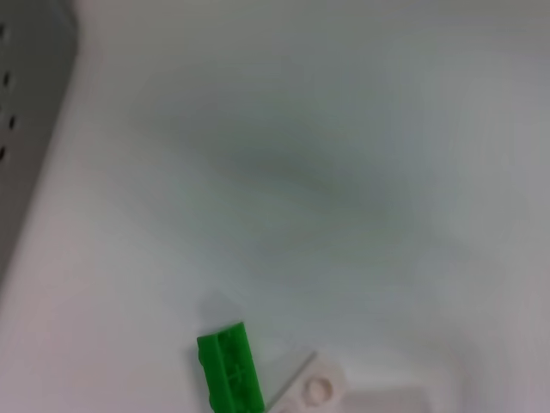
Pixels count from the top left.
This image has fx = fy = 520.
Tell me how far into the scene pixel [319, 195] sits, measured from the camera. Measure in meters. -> It's roughly 0.198 meters from the lens.
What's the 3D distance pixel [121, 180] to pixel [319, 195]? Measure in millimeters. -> Estimated: 75 millimeters.
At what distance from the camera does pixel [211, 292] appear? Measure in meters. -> Its depth is about 0.195 meters.
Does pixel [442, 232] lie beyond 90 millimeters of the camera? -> Yes
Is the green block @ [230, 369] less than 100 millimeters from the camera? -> No
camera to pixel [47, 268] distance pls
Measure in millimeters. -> Depth: 196 millimeters.
